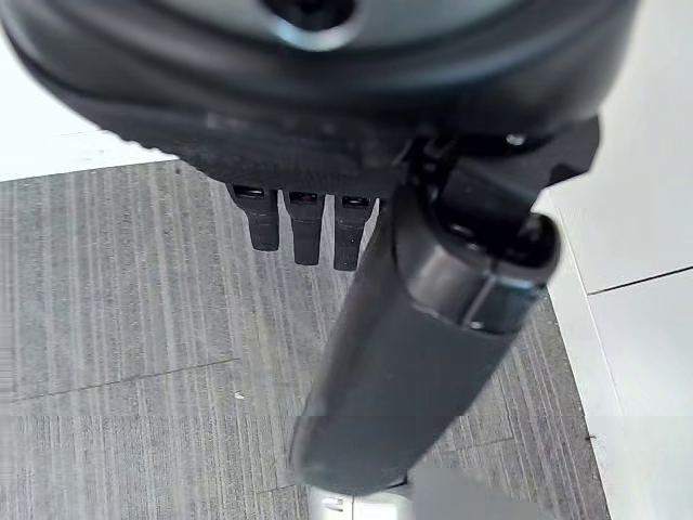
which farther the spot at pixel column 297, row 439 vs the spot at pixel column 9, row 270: the spot at pixel column 9, row 270
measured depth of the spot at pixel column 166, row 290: 25 inches
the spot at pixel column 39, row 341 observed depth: 24 inches
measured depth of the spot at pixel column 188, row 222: 26 inches
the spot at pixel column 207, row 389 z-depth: 24 inches
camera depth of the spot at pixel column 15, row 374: 24 inches
